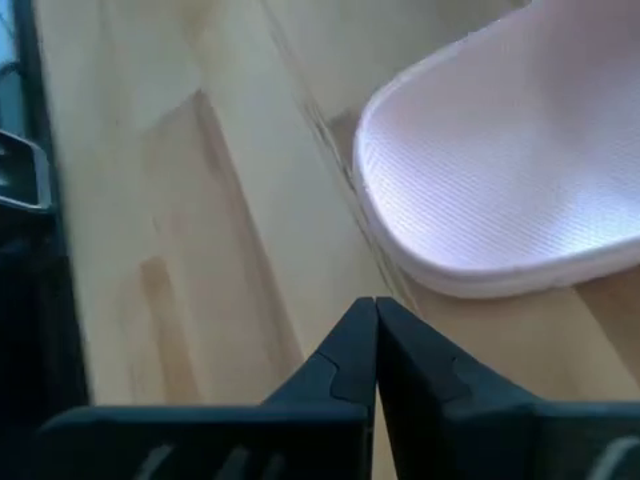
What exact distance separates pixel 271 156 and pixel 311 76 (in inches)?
1.56

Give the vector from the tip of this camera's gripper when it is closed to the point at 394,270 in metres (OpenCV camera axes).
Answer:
(0.011, -0.009, 0.041)

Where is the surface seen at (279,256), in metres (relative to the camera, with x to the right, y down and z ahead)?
(-0.016, 0.006, 0.169)

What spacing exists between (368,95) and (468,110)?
46 mm

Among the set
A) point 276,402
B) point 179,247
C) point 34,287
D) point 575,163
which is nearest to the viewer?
point 276,402

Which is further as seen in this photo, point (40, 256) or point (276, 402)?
point (40, 256)

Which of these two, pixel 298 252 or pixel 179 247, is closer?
pixel 298 252

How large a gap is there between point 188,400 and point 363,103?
135 mm

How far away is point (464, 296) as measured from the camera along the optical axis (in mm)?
134

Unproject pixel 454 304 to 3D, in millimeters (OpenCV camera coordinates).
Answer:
(43, 21, 138)

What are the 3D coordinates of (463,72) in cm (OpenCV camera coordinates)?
(4.9, -5.7, 14.5)

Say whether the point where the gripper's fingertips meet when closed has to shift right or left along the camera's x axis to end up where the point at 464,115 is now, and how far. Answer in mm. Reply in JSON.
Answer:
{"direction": "right", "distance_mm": 33}

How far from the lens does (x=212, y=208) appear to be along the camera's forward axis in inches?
7.46

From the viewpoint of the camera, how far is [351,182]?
16.6cm

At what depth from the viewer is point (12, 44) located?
0.279 meters

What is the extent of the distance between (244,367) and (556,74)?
0.147m

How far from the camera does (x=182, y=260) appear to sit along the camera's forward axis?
7.41 inches

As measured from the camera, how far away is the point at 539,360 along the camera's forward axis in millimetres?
124

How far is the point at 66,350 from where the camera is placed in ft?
0.649

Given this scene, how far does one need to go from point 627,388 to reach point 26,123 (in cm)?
29.6

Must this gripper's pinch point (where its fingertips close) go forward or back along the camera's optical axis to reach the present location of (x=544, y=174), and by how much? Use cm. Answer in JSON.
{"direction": "forward", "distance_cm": 2.0}

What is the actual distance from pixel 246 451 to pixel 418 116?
0.132 meters

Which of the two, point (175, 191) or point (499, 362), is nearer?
point (499, 362)

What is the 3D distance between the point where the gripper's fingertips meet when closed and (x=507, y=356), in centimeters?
4.8

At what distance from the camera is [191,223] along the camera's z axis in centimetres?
19.2

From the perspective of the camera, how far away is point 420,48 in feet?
0.558

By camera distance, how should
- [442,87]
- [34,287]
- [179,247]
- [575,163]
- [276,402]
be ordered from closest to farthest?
[276,402] → [575,163] → [442,87] → [179,247] → [34,287]
